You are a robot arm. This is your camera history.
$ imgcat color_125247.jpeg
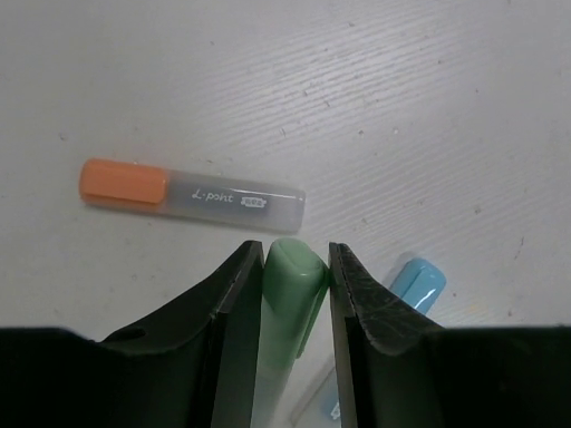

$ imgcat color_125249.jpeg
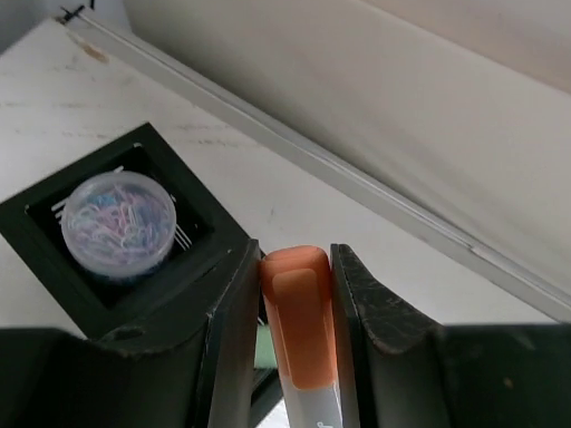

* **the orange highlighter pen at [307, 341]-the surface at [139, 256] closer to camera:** the orange highlighter pen at [307, 341]
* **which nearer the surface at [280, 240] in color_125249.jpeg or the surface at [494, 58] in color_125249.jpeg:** the surface at [494, 58] in color_125249.jpeg
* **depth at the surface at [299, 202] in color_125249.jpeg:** 0.454 metres
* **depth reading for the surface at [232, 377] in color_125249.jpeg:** 0.091 metres
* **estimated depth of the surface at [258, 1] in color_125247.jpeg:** 0.246 metres
